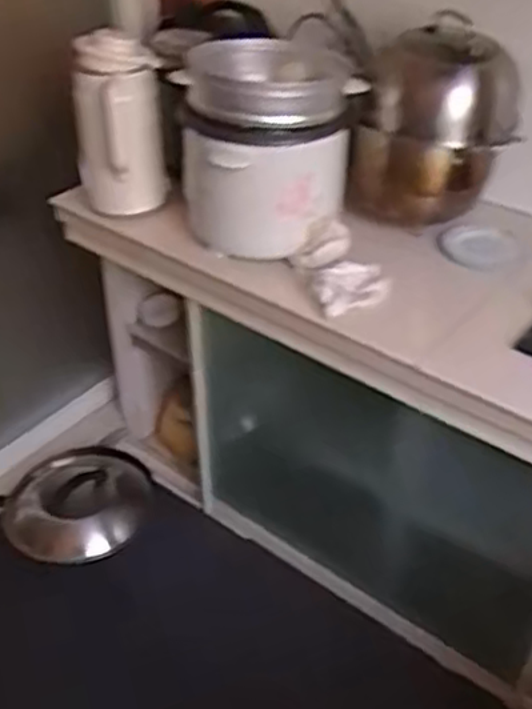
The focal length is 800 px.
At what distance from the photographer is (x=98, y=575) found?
1.751 m

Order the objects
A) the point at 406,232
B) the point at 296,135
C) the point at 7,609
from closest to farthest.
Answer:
the point at 296,135 < the point at 406,232 < the point at 7,609

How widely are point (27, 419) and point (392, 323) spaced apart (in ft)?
3.512

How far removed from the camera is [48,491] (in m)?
1.728

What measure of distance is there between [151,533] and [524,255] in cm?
96.6

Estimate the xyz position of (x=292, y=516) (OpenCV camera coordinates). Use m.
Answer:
(0.057, 0.353, 1.731)

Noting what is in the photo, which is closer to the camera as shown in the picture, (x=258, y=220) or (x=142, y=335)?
(x=258, y=220)

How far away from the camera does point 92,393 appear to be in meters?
1.968

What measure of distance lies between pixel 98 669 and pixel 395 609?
0.672 metres

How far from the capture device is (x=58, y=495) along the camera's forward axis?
5.629 ft

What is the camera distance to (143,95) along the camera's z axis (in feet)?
4.383

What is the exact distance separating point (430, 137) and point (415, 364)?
368mm

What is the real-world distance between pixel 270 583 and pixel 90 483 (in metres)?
0.454

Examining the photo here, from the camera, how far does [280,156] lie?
1.215 m

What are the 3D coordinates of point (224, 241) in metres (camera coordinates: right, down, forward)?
(-0.070, -0.188, 1.342)

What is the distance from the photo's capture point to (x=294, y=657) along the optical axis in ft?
5.712

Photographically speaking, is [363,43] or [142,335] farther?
[142,335]

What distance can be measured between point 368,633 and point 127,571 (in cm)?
54.3

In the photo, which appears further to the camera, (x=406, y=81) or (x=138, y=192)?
(x=138, y=192)

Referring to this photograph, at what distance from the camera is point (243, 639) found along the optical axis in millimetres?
1769

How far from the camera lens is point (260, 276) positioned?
52.19 inches

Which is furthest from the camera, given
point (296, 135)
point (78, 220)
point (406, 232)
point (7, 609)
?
point (7, 609)

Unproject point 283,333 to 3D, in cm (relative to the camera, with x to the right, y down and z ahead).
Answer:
(2.9, -3.5, 136.4)
